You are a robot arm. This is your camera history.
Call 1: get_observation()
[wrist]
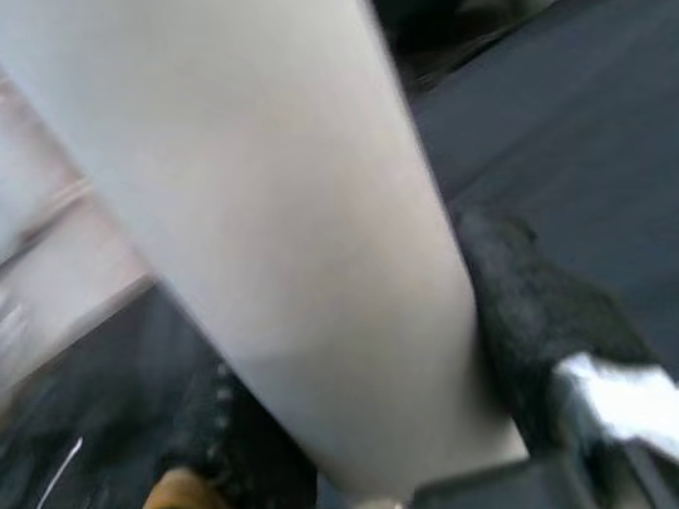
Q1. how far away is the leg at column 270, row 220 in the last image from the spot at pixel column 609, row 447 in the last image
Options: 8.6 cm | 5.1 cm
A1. 5.1 cm

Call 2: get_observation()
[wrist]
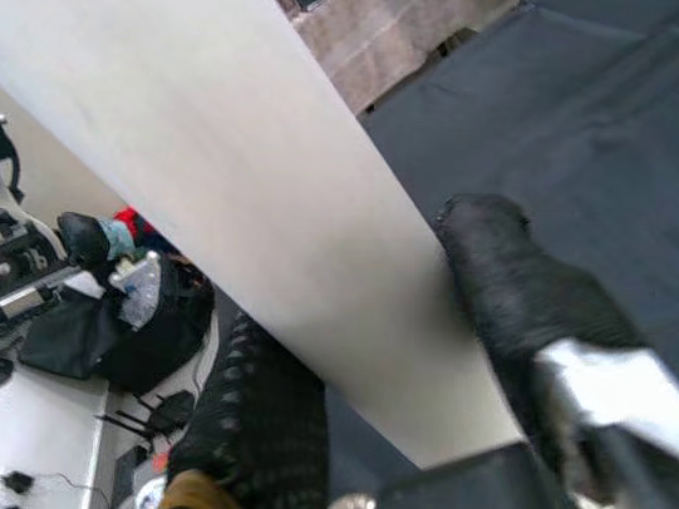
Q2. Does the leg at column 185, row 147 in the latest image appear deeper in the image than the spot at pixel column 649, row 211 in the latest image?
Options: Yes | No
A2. No

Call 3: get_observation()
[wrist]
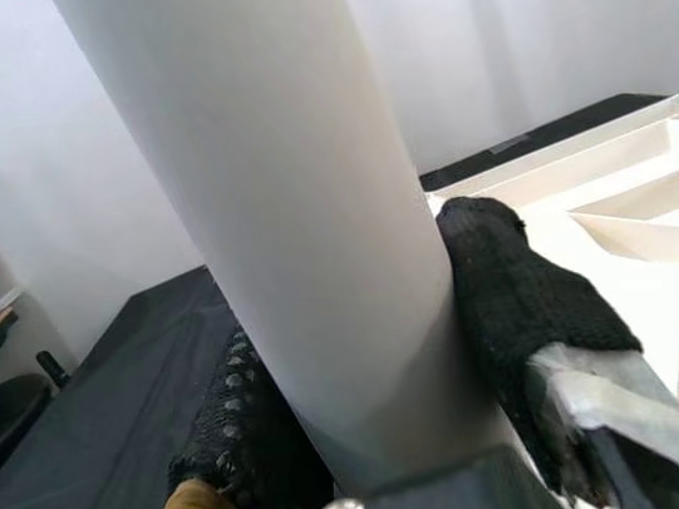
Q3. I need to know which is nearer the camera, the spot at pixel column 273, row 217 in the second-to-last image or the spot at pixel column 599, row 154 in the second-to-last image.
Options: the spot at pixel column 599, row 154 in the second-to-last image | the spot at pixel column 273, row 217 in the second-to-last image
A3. the spot at pixel column 273, row 217 in the second-to-last image

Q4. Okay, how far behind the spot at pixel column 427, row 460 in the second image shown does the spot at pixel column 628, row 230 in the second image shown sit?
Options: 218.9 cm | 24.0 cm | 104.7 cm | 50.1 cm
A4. 24.0 cm

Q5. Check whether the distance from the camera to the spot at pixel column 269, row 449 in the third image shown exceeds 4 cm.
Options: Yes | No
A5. Yes

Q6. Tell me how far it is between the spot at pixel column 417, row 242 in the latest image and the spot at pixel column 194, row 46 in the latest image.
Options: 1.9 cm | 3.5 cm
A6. 3.5 cm

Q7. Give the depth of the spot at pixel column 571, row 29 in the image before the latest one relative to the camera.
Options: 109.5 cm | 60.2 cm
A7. 60.2 cm

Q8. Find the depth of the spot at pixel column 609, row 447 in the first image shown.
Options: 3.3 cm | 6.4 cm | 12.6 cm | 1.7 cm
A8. 6.4 cm

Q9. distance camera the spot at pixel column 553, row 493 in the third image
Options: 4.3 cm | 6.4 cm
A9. 6.4 cm

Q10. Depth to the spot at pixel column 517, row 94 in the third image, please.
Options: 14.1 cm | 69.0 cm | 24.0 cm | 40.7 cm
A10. 69.0 cm

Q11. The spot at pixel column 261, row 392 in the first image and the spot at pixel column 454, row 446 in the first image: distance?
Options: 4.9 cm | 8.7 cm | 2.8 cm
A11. 2.8 cm

